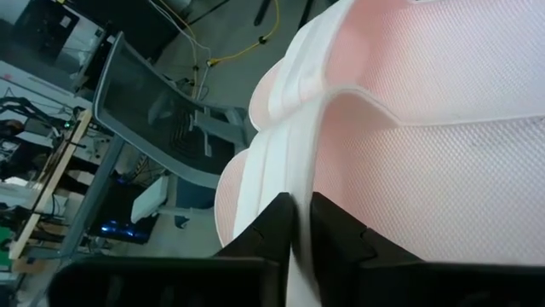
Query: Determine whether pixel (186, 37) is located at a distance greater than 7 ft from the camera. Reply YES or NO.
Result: YES.
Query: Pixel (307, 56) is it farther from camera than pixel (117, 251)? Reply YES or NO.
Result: NO.
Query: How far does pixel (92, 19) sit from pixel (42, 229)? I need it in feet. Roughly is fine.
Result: Around 6 ft.
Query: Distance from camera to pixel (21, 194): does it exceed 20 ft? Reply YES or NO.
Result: NO.
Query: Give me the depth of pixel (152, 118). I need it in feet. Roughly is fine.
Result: Around 3 ft.
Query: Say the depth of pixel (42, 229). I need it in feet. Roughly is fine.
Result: Around 8 ft.
